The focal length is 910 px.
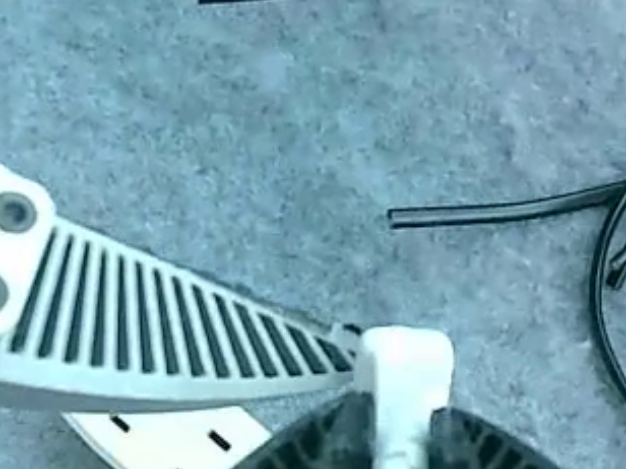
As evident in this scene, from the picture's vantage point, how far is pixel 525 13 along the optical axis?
270 millimetres

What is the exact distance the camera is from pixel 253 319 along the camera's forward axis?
0.154m

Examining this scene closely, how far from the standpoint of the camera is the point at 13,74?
0.926 feet

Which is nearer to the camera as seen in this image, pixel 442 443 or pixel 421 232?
pixel 442 443

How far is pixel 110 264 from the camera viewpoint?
145 mm

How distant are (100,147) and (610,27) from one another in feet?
0.500

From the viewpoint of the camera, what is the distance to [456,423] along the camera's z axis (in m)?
0.123

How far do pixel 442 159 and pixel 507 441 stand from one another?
154 mm

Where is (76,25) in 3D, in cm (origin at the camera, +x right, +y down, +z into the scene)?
(-6.8, -6.1, 28.4)

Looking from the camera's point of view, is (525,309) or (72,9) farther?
(72,9)

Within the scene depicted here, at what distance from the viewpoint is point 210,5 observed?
0.922ft

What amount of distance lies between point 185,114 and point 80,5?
1.85 inches

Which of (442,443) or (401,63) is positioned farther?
(401,63)

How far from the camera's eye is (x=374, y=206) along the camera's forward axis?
0.260 metres

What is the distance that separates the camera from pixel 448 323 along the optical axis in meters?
0.250

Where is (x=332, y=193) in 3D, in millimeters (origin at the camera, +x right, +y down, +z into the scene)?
(5, -12, 263)

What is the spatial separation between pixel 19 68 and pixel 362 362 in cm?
18.0

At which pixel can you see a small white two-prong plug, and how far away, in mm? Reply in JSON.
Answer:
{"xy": [405, 376], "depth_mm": 134}
